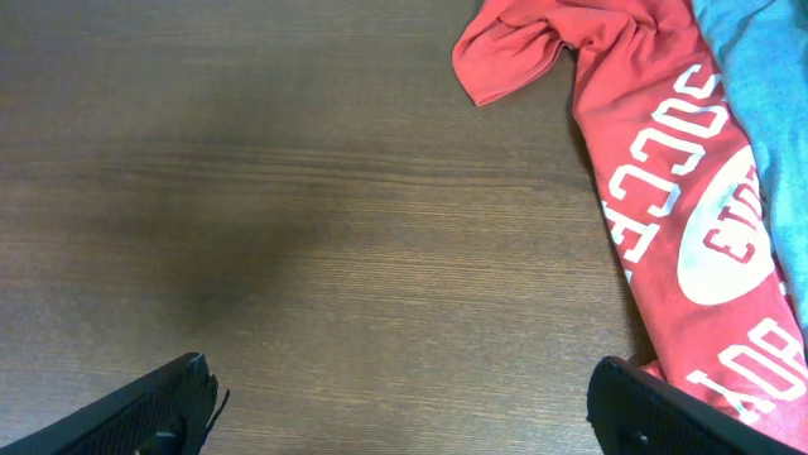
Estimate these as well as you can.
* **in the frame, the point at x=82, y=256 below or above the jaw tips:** above
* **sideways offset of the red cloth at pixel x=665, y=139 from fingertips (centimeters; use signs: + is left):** -21.0
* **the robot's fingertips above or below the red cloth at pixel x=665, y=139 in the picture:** below
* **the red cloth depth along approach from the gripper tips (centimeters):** 25.4
